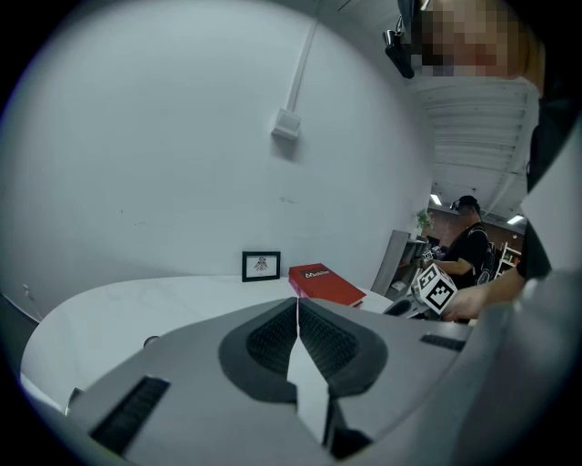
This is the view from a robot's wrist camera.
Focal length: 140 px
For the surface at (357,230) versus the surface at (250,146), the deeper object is the surface at (357,230).
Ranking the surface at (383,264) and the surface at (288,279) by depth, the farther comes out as the surface at (383,264).
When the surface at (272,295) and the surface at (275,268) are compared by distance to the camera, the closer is the surface at (272,295).
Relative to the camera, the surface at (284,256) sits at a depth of 23in.
